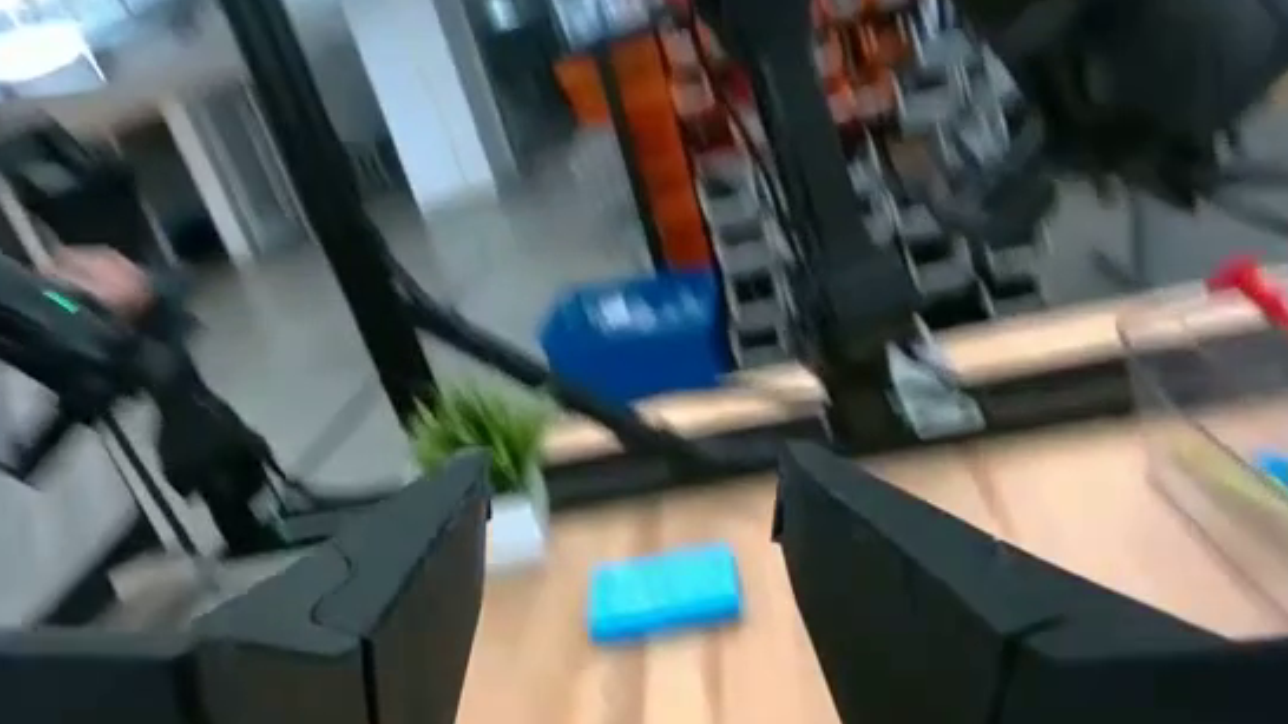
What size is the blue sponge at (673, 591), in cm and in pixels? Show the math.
True size ≈ 10.6 cm
Opposite edges: (587, 608), (738, 580)
Size in pixels = √((738 - 587)² + (608 - 580)²) = 154 px
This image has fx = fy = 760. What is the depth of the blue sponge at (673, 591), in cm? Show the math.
Depth = focal length × true size / size in pixels = 760 × 10.6 / 154 = 52.3 cm
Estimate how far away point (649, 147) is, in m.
2.503
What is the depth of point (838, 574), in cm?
8.5
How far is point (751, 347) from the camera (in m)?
2.325
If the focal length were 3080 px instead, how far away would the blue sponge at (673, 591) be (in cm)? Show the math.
Depth = focal length × true size / size in pixels = 3080 × 10.6 / 154 = 212.0 cm
